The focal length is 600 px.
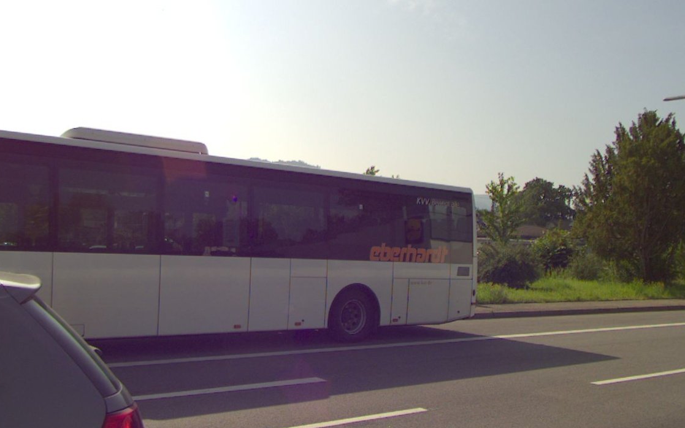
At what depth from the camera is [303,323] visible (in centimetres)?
1034

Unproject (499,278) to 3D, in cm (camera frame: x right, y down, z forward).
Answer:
(602, 243, 2436)

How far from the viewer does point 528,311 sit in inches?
700

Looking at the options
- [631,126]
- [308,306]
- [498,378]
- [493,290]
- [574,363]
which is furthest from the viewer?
[631,126]

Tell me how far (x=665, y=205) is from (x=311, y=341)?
24281 mm

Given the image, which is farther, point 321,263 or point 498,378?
point 321,263

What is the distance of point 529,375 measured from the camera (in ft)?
26.6

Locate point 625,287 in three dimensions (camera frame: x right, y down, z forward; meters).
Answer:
(10.88, 2.81, 24.95)

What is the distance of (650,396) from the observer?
713 cm

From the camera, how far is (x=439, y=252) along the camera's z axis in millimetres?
12306

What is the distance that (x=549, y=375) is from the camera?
8058mm

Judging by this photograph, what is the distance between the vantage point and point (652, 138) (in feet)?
95.3

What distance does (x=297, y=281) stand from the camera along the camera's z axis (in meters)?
10.1

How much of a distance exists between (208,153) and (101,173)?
2.33 m

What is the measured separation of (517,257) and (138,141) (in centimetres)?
1826

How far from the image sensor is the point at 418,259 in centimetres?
1193

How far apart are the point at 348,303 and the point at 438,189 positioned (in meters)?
2.94

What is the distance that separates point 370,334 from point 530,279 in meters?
16.0

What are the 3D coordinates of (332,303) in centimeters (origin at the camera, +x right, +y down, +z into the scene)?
(-19, 153, 1066)

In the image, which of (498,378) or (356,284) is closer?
(498,378)

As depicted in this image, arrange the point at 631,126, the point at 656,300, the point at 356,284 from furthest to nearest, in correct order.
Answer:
the point at 631,126 → the point at 656,300 → the point at 356,284

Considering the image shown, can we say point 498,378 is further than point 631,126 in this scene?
No

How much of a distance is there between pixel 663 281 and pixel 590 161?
6436 mm
